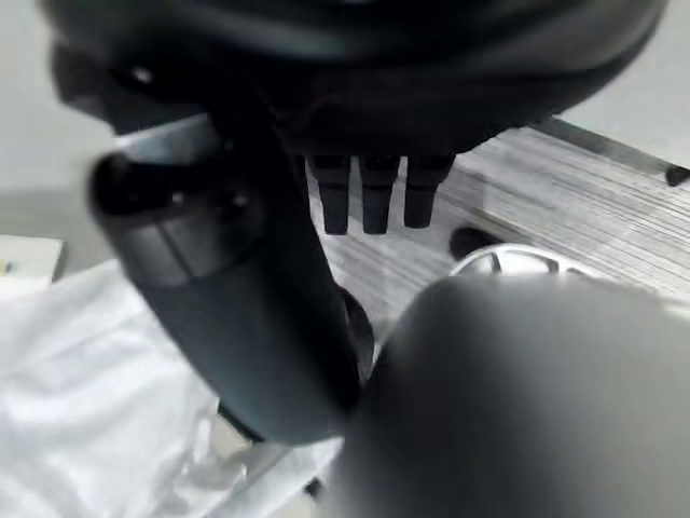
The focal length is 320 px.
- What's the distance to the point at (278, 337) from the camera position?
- approximately 70 millimeters
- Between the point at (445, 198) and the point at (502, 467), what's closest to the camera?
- the point at (502, 467)
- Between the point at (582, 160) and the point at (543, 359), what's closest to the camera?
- the point at (543, 359)
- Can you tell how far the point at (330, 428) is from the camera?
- approximately 90 millimeters
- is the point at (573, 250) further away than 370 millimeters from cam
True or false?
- true
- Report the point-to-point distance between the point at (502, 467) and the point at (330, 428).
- approximately 43 millimeters
